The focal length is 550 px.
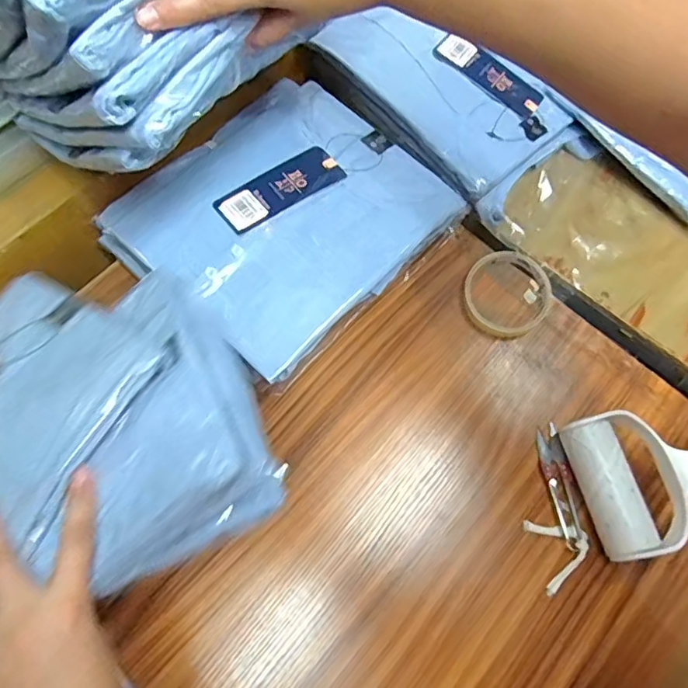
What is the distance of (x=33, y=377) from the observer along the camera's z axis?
377 mm

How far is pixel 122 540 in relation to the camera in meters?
0.307

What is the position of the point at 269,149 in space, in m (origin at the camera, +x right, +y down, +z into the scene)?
(-0.071, -0.185, 0.520)

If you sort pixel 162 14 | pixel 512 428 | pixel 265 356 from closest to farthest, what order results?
pixel 162 14, pixel 265 356, pixel 512 428

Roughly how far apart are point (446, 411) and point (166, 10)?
0.366 m

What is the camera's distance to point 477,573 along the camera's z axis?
45.3 cm

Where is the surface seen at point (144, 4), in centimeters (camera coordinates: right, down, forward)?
(-11.2, -19.0, 30.6)

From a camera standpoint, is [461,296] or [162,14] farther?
[461,296]

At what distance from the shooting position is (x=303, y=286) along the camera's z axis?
459 millimetres

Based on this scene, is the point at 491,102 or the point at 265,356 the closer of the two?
the point at 265,356

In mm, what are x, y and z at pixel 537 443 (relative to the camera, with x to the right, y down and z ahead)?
(172, 88, 486)

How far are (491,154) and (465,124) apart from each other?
39mm

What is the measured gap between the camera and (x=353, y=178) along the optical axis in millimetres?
509

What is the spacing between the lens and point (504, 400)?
0.501 m

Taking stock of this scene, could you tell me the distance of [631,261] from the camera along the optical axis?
1.777ft

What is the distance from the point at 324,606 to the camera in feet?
1.412

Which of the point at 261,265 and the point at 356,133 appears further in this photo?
the point at 356,133

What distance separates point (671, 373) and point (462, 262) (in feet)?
0.735

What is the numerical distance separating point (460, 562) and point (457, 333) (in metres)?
0.202

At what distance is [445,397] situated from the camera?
0.499 meters

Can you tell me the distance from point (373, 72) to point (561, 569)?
48.2cm

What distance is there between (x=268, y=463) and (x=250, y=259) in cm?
20.1

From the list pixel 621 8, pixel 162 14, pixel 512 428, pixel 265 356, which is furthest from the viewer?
pixel 512 428
